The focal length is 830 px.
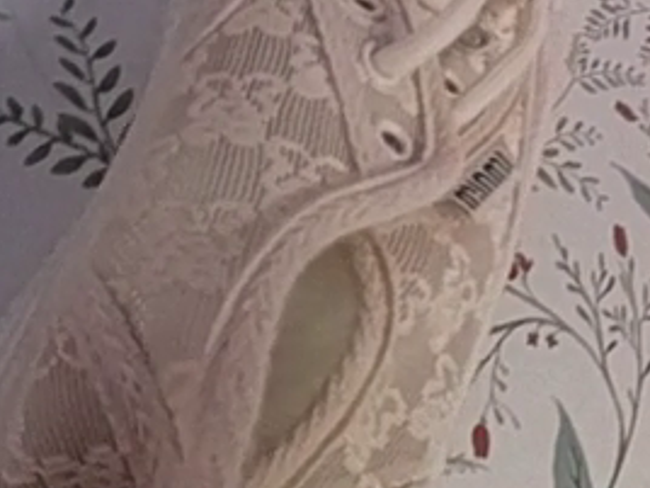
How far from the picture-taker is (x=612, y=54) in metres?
0.28

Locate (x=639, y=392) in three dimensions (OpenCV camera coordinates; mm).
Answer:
(91, 44, 227)

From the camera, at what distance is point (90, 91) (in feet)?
0.58

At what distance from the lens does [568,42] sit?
267 millimetres

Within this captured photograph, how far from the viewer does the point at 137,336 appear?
0.10 metres

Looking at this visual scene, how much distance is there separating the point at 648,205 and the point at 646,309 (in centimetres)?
3.7

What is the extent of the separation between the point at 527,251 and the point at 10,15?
14.7 cm

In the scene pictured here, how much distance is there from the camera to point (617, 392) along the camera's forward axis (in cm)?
22.3

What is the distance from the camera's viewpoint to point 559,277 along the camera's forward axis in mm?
226

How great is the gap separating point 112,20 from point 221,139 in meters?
0.08

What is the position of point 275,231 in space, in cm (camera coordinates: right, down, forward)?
(-0.7, -0.2, 11.4)

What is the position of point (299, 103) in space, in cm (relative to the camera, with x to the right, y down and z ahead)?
(-0.4, -2.3, 13.2)

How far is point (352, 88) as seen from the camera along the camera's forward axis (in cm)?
14.2

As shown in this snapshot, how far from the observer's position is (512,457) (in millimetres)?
199

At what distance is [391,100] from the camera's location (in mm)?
148
